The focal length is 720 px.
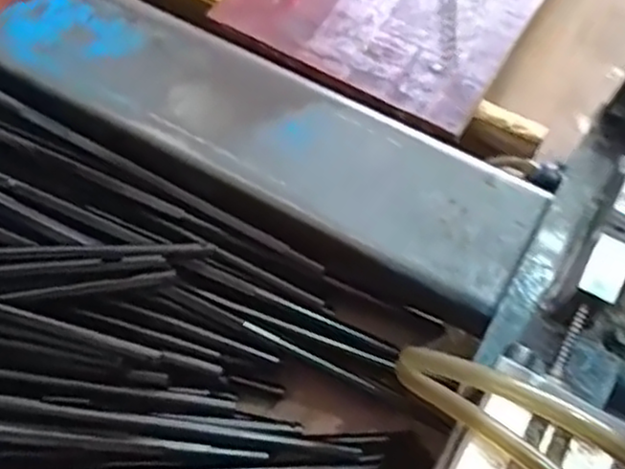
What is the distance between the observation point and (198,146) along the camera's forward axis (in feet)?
1.293

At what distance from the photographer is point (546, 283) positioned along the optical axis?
34.7 centimetres

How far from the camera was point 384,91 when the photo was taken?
1.371 ft

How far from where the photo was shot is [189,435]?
38.6 cm

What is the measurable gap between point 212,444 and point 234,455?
0.013m

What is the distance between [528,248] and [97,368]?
0.232 meters

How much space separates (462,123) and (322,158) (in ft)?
0.271

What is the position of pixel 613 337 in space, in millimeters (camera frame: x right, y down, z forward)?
(146, 50, 345)

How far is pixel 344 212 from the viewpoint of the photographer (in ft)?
1.275

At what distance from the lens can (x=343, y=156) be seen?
397mm

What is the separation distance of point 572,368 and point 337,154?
6.50 inches

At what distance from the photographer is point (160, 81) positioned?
409 millimetres

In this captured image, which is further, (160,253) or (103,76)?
(103,76)

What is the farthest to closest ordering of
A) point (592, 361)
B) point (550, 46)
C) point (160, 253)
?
1. point (550, 46)
2. point (160, 253)
3. point (592, 361)

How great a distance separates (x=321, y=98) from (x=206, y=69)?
2.71 inches

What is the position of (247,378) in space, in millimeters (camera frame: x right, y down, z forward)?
(-37, 82, 413)

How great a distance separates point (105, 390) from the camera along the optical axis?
38.1 cm

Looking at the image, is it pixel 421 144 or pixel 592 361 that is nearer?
pixel 592 361

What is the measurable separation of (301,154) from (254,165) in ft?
0.087

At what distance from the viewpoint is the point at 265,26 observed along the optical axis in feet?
1.414

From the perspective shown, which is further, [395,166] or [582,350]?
[395,166]

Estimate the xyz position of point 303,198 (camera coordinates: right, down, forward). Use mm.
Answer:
(-5, -20, 393)

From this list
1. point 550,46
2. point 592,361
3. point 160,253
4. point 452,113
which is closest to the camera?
point 592,361
